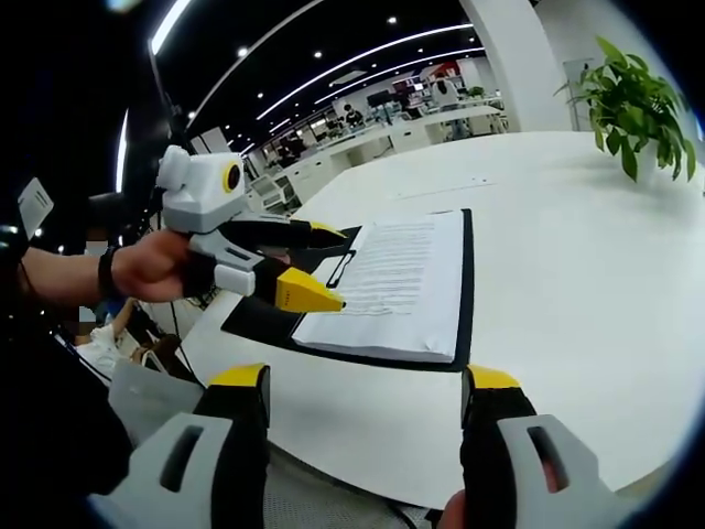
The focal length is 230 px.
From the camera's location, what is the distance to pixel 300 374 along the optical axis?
26.9 centimetres

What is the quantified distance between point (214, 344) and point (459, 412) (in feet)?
1.530

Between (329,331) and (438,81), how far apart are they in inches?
188.85

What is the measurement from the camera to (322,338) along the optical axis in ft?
0.946

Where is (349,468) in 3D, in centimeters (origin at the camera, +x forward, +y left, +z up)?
(15.5, 1.0, -18.2)

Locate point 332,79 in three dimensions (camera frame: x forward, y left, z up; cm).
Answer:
(438.5, 72.6, 476.6)

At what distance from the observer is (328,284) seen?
38.5 cm

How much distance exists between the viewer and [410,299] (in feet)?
0.924

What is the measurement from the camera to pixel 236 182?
179 millimetres

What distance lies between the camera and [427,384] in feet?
0.652

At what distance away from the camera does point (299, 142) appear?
15.052 ft

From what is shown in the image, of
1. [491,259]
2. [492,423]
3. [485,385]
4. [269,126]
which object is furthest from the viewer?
[269,126]

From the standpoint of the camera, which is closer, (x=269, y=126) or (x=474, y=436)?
(x=474, y=436)

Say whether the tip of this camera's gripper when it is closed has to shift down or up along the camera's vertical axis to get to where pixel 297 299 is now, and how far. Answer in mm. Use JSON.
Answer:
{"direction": "up", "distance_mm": 41}

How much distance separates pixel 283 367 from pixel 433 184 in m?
0.545

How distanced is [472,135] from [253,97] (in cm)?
465.3

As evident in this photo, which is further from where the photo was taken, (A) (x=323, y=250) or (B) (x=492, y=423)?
(A) (x=323, y=250)

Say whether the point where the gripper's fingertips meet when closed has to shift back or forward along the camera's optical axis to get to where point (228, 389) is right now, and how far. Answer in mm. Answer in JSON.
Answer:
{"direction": "back", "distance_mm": 22}

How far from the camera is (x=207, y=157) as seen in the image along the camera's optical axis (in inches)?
5.67

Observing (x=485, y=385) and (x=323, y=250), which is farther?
(x=323, y=250)

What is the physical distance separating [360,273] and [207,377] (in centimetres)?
34.4

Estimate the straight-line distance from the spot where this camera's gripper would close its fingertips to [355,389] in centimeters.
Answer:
12.0

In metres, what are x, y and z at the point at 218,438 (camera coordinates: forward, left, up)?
(0.064, 0.060, -0.070)

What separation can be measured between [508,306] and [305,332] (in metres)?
0.263

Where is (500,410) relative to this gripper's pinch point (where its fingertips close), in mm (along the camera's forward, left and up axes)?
(-44, -63, -6)

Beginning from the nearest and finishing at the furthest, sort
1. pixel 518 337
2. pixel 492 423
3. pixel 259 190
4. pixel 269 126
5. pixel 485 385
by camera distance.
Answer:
pixel 492 423 → pixel 485 385 → pixel 518 337 → pixel 259 190 → pixel 269 126

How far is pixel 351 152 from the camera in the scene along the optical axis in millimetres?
3023
